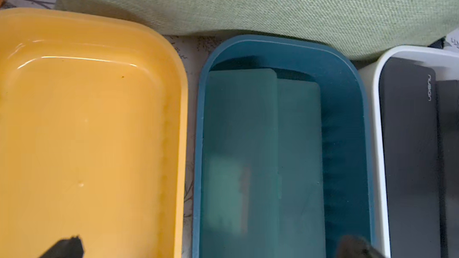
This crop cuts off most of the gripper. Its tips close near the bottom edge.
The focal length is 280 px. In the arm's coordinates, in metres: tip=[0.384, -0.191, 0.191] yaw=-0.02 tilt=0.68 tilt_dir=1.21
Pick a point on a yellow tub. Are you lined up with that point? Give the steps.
Yellow tub: at (56, 151)
Going straight down, the gripper lands at: (175, 194)
Offset right in the image: about -0.097 m
Offset up in the image: about 0.029 m
Image right, in the arm's axes = (cos(yaw), sin(yaw)) = (cos(-0.02), sin(-0.02)) = (1.000, -0.020)
Image up, in the arm's axes = (-sin(yaw), cos(yaw)) = (0.020, 1.000)
Move = offset right * image right + offset up * image up = -0.097 * (1.000, -0.020) + 0.029 * (0.020, 1.000) = (-0.096, 0.031) m
Goal = tip + move = (0.384, -0.191) + (-0.096, 0.031) = (0.288, -0.160) m
Length of the move = sqrt((-0.096)^2 + 0.031^2) = 0.101 m
Lined up (within 0.02 m)? 0.101 >= 0.02, so no
